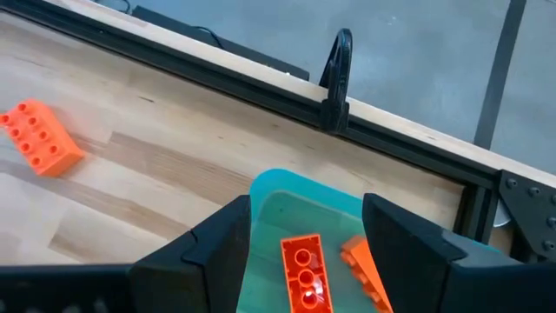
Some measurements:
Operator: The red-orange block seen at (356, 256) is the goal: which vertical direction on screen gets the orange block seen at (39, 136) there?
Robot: down
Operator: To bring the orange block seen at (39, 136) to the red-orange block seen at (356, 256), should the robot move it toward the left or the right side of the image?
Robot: right
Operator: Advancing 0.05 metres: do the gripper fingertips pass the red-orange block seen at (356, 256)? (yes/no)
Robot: no
